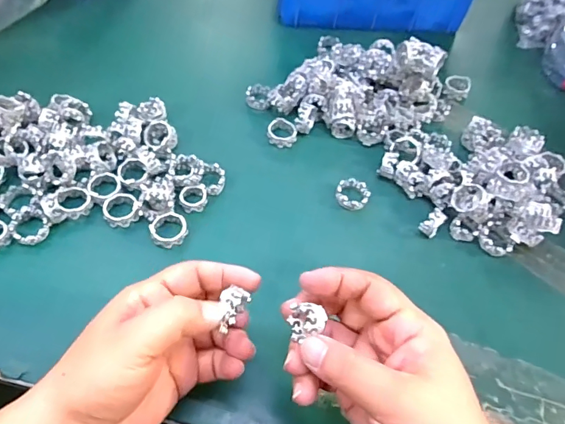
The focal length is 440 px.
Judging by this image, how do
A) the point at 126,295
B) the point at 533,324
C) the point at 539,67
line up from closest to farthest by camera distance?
the point at 126,295 → the point at 533,324 → the point at 539,67

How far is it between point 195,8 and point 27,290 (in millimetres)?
407

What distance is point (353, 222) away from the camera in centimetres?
37.9

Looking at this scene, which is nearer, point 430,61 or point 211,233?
point 211,233

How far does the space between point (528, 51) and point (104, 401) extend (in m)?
0.575

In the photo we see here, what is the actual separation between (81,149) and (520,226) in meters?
0.367

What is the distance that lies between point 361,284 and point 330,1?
0.388 metres

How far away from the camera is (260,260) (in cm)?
35.8

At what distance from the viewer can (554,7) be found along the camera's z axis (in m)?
0.532

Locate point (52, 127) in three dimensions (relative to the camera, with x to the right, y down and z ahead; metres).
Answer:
(-0.202, -0.074, 0.378)

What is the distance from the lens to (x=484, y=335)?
0.335 metres

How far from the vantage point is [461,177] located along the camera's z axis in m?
0.394

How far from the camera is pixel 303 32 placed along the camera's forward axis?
0.533m

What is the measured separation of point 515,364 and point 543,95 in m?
0.334

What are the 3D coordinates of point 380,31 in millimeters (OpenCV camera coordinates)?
(119, -220, 547)

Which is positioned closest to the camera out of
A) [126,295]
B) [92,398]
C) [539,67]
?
[92,398]

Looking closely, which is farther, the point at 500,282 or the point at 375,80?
the point at 375,80

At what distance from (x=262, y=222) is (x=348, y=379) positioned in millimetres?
180

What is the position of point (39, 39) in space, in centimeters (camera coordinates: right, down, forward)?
(-27.4, -19.3, 48.4)

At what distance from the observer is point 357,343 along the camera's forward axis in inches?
10.15

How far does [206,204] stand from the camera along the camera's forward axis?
0.371 metres

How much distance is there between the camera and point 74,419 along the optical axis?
0.671ft

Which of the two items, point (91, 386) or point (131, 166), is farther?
point (131, 166)
